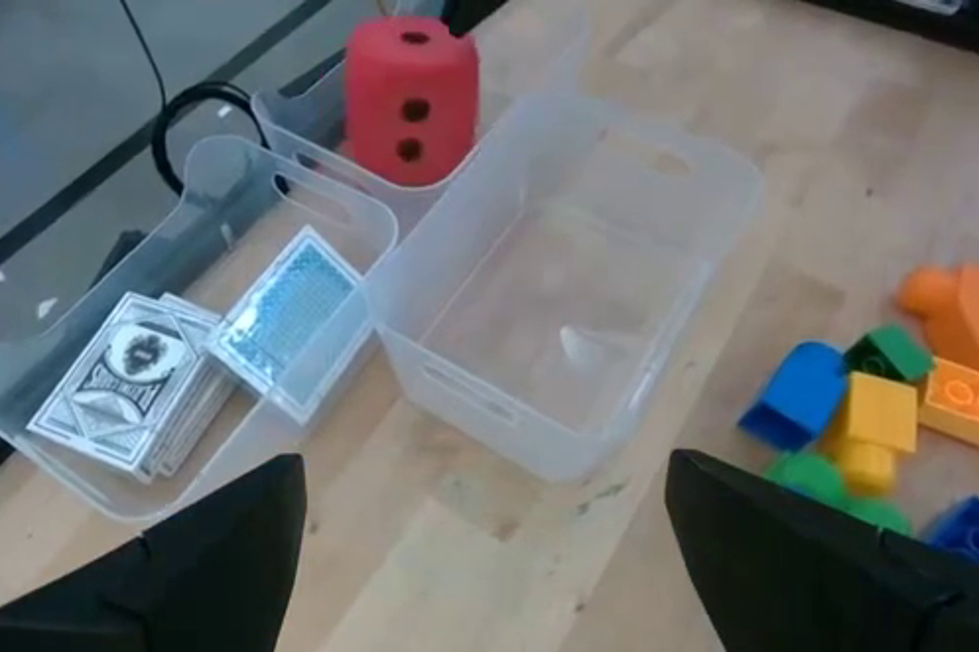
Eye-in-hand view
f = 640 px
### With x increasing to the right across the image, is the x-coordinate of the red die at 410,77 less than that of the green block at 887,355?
yes

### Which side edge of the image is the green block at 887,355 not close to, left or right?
left

